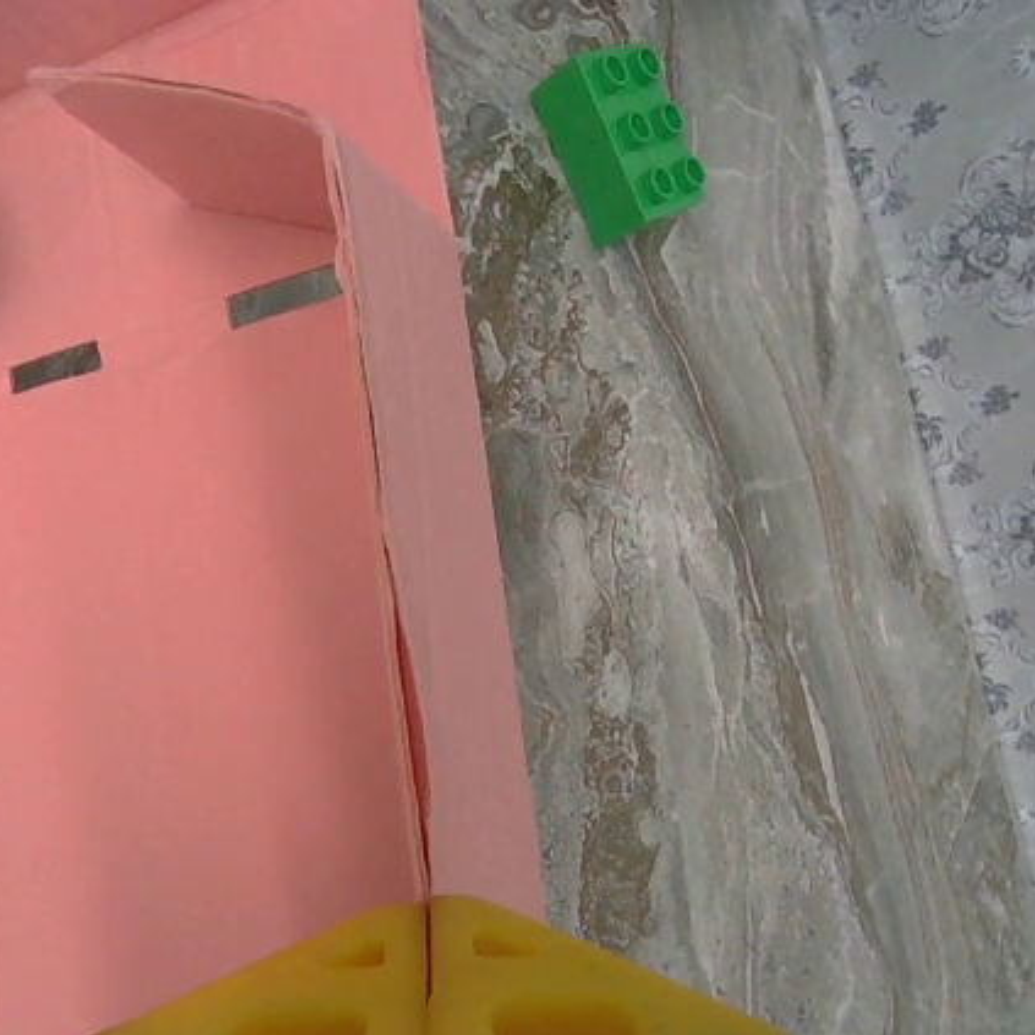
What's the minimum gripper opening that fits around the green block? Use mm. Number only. 37
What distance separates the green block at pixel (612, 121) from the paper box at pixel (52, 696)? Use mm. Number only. 212
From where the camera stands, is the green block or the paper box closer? paper box
